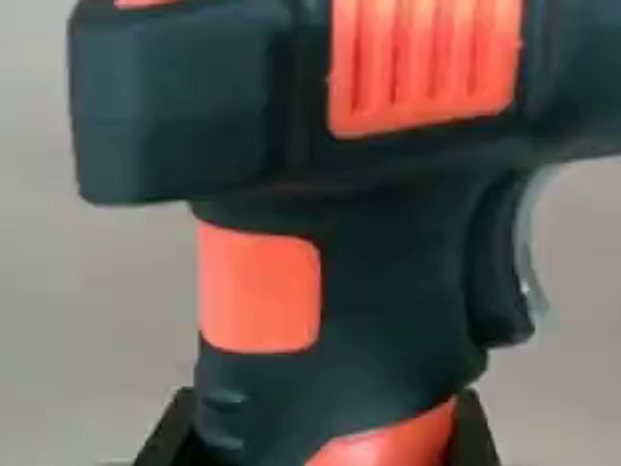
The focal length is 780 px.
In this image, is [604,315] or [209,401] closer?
[209,401]

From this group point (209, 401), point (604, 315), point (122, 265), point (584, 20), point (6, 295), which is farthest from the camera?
point (6, 295)

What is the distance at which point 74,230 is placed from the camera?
1.554 ft

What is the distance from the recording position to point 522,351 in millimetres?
400

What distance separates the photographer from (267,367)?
0.381 feet

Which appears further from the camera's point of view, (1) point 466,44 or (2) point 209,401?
(2) point 209,401

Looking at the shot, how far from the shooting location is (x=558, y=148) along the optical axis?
0.283 ft

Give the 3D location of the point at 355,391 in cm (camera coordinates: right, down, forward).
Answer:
(0.7, 2.3, 11.5)

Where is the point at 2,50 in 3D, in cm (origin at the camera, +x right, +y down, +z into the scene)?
(-18.0, -10.8, 46.1)

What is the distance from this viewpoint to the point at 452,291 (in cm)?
11.3

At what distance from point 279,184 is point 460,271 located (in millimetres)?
33

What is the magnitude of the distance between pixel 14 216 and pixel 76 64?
1.368 ft

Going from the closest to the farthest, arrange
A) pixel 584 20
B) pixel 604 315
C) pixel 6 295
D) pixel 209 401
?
pixel 584 20 → pixel 209 401 → pixel 604 315 → pixel 6 295

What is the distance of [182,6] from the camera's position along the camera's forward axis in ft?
0.288

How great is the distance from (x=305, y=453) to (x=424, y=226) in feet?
0.133

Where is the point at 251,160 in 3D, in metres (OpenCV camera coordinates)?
(-0.007, -0.009, 0.092)

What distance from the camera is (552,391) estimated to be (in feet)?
1.315

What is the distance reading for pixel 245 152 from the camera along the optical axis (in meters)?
0.092

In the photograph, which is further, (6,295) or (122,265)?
(6,295)

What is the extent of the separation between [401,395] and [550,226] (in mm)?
287

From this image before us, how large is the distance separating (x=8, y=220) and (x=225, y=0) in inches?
17.24

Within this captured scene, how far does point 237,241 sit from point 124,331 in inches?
15.23

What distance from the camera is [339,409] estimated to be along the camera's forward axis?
116 mm
